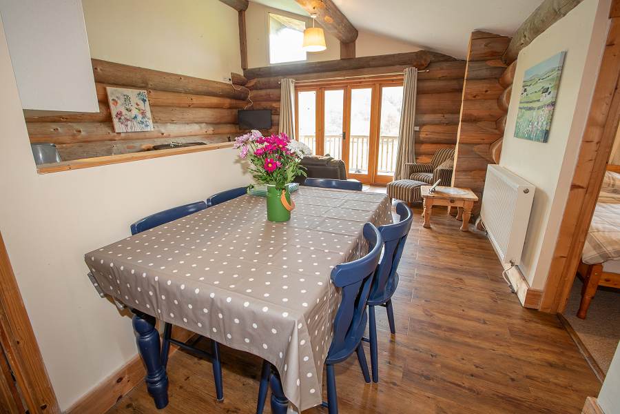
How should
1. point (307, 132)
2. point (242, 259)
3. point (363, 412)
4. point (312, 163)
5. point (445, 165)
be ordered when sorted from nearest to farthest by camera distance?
point (242, 259)
point (363, 412)
point (312, 163)
point (445, 165)
point (307, 132)

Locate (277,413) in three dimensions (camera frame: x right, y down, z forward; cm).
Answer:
(-11, 74, 104)

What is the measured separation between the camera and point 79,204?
4.36 feet

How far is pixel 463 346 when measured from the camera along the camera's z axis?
182 centimetres

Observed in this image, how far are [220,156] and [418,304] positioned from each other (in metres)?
1.88

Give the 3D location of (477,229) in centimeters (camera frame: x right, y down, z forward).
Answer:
(216, 29, 375)

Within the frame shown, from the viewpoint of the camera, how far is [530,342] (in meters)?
1.84

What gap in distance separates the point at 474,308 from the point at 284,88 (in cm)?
546

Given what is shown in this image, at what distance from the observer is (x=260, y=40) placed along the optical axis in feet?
20.7

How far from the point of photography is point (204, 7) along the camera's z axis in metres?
5.47

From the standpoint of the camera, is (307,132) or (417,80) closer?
(417,80)

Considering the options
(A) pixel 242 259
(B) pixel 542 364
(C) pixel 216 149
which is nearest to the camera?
(A) pixel 242 259

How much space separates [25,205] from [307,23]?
6.21 metres

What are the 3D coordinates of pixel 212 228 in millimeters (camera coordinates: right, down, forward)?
(-506, 113, 1515)

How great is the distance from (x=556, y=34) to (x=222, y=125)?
5623mm

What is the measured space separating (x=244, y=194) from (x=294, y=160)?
0.79 meters

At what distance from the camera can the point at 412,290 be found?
2.41m

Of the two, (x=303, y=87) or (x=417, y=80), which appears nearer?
(x=417, y=80)

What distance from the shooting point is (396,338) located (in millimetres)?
1892

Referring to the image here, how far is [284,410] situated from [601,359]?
1921mm

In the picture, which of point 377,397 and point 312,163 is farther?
point 312,163

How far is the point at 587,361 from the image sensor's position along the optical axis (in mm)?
1694

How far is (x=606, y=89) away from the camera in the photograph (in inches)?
68.6
